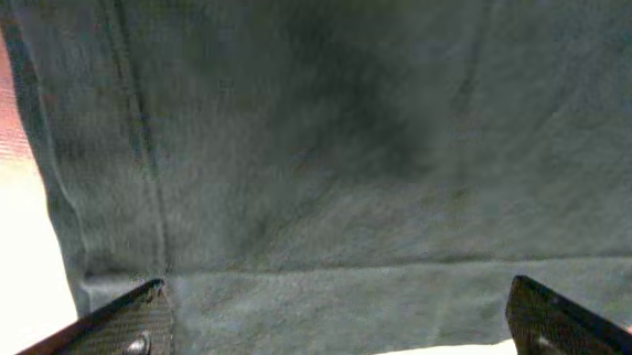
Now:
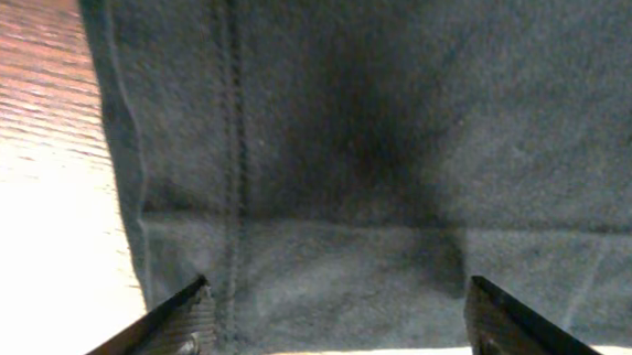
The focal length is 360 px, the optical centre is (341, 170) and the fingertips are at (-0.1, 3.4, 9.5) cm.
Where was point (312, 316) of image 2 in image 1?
[234, 344]
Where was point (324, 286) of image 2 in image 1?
[241, 319]
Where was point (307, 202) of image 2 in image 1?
[218, 258]
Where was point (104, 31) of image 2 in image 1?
[46, 151]
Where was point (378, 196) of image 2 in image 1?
[273, 250]
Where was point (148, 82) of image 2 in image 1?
[84, 182]
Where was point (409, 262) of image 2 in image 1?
[306, 296]
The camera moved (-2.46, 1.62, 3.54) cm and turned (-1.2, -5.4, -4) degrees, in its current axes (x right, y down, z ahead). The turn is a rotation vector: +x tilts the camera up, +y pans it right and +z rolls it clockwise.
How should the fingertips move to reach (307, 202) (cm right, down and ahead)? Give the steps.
In image 1: (218, 258)
Lens distortion: small
With the camera's turn undone = (218, 258) rotated by (1.2, 5.4, 4) degrees = (250, 240)
Parallax in x = 250 - 307 = -57 px
Pixels from centre = 250 - 341 = -91 px
Depth = (focal length * move right - pixels from centre * move ahead) / parallax = (360 * (-2.46) - (-91) * 3.54) / (-57) = (-885.6 - (-322.14)) / (-57) = -563.46 / (-57) = 9.9 cm
Right of the camera = (x - centre x) * depth / focal length = (307 - 341) * 9.9 / 360 = -0.9 cm
Down from the camera = (y - centre y) * depth / focal length = (202 - 170) * 9.9 / 360 = 0.9 cm
Offset = (right, down, depth) - fingertips = (-0.9, 0.9, 9.9) - (-0.1, 3.4, 9.5) = (-0.8, -2.5, 0.4) cm
Between the fingers? no
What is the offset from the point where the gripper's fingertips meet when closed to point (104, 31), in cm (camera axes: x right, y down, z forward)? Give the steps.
In image 1: (46, 151)
Lens distortion: small
With the camera's turn undone = (46, 151) rotated by (1.2, 5.4, 4) degrees = (100, 127)
Parallax in y = 127 - 31 = 96 px
Pixels from centre = 127 - 170 = -43 px
Depth = (focal length * move down - pixels from centre * move ahead) / parallax = (360 * 1.62 - (-43) * 3.54) / 96 = (583.2 - (-152.22)) / 96 = 735.42 / 96 = 7.7 cm
Right of the camera = (x - centre x) * depth / focal length = (104 - 341) * 7.7 / 360 = -5.1 cm
Down from the camera = (y - centre y) * depth / focal length = (31 - 170) * 7.7 / 360 = -3.0 cm
Offset = (right, down, depth) - fingertips = (-5.1, -3.0, 7.7) - (-0.1, 3.4, 9.5) = (-5.0, -6.4, -1.8) cm
Between the fingers? no
